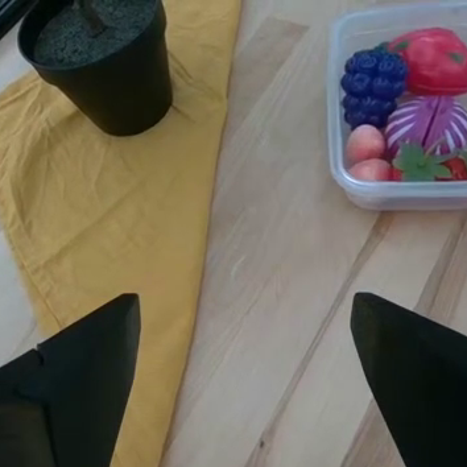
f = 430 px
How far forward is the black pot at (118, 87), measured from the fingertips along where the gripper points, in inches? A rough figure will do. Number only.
10
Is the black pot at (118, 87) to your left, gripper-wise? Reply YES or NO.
YES
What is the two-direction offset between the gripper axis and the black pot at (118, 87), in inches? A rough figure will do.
left by 3, up by 2
